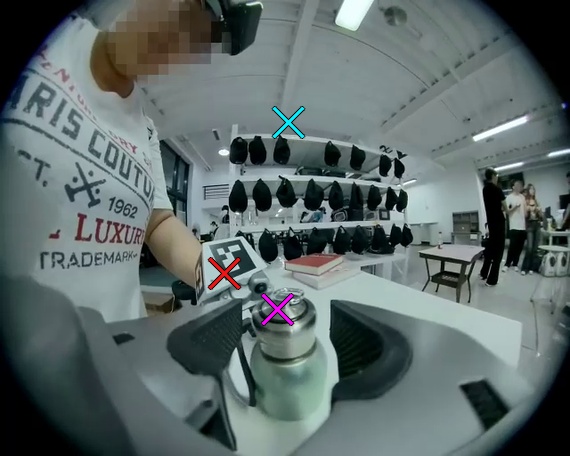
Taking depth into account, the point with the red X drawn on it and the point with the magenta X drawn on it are 76 millimetres apart.
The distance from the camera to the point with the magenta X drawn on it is 94 millimetres.
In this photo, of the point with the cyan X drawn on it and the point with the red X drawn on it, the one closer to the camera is the point with the red X drawn on it.
